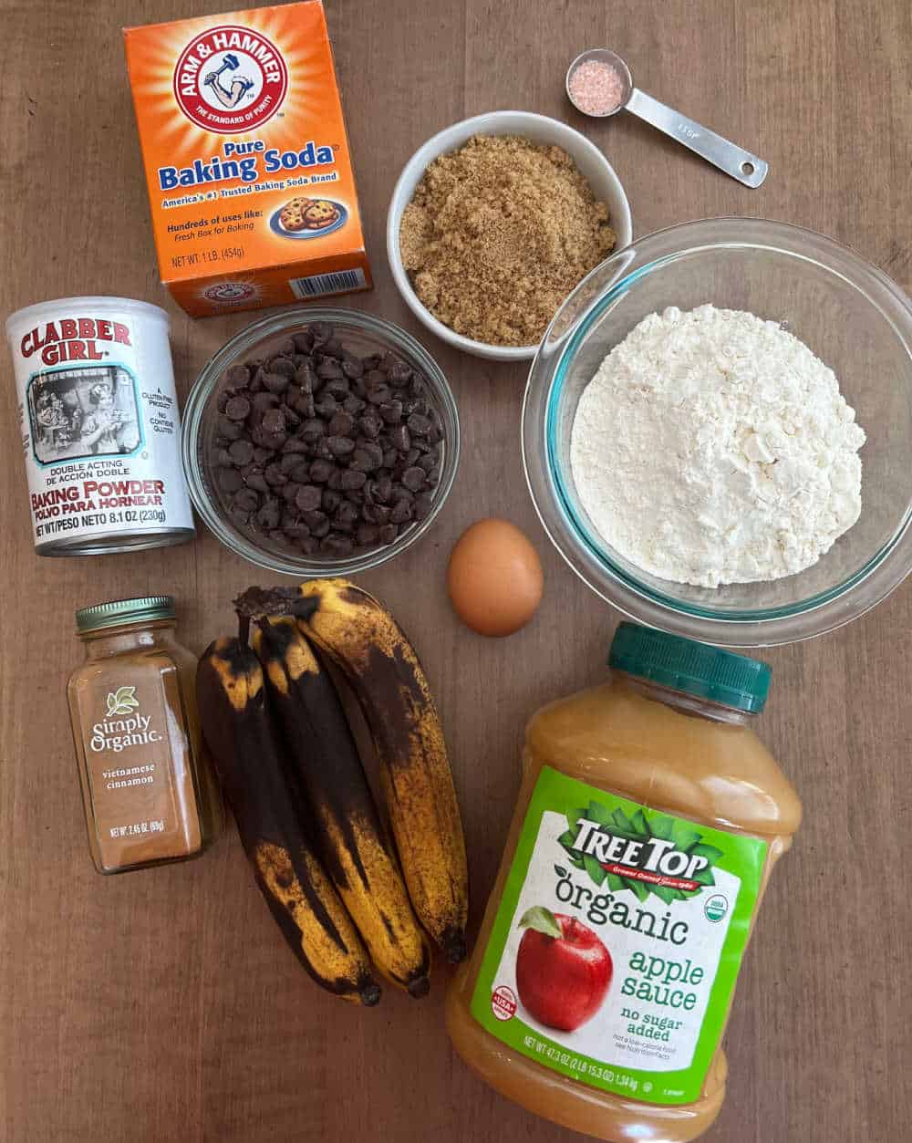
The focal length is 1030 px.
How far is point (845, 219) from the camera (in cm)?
47.4
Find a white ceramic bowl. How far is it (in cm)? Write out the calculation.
Pixel: (501, 127)
Endpoints: (405, 298), (578, 131)
Apparent size = sqrt((578 - 405)^2 + (298 - 131)^2) = 240 px
Real size ≈ 10.4 cm
Depth = focal length * real size / apparent size = 1030 * 10.4 / 240 = 44.6 cm
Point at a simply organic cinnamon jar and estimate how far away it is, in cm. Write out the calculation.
Pixel: (140, 737)
Endpoints: (122, 600), (154, 863)
Apparent size = sqrt((154 - 122)^2 + (863 - 600)^2) = 265 px
Real size ≈ 11.1 cm
Depth = focal length * real size / apparent size = 1030 * 11.1 / 265 = 43.1 cm
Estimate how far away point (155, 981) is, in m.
0.470
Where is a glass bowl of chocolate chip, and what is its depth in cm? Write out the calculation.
Pixel: (320, 441)
Endpoints: (190, 483), (452, 400)
Apparent size = sqrt((452 - 190)^2 + (483 - 400)^2) = 275 px
Real size ≈ 11.8 cm
Depth = focal length * real size / apparent size = 1030 * 11.8 / 275 = 44.2 cm
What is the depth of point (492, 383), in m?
0.472
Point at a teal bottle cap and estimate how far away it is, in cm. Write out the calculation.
Pixel: (690, 667)
Endpoints: (612, 642), (768, 690)
Apparent size = sqrt((768 - 612)^2 + (690 - 642)^2) = 163 px
Real size ≈ 6.2 cm
Depth = focal length * real size / apparent size = 1030 * 6.2 / 163 = 39.2 cm
